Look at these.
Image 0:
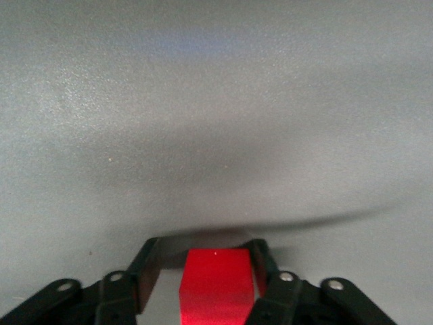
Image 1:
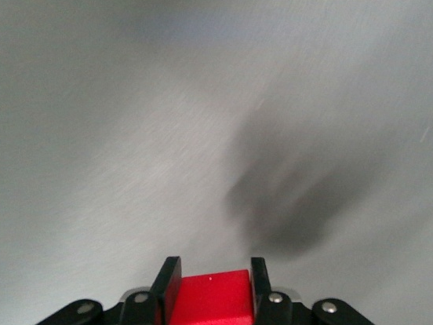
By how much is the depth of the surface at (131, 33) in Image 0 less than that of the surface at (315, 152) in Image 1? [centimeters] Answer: 4.4 cm
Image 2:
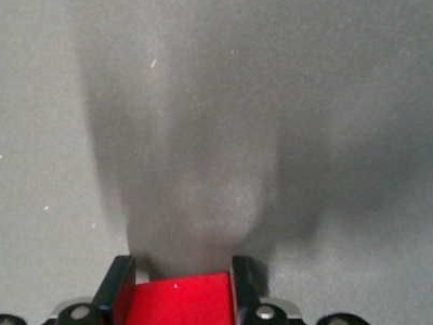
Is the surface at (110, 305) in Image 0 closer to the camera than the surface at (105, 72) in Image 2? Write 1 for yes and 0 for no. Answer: 1
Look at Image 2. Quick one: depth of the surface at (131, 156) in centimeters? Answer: 15.0 cm
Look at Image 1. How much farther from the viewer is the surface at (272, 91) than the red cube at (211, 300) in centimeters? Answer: 2.8 cm
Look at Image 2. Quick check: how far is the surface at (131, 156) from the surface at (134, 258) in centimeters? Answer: 4.1 cm
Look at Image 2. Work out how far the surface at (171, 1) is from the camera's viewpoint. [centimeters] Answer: 13.2 cm
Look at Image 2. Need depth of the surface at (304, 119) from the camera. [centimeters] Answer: 13.8 cm
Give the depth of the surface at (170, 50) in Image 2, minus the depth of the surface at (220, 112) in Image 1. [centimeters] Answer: -3.2 cm
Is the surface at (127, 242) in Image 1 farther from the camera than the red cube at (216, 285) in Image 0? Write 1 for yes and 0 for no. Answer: 1
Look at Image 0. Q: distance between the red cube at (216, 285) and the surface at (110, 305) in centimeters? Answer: 5.2 cm
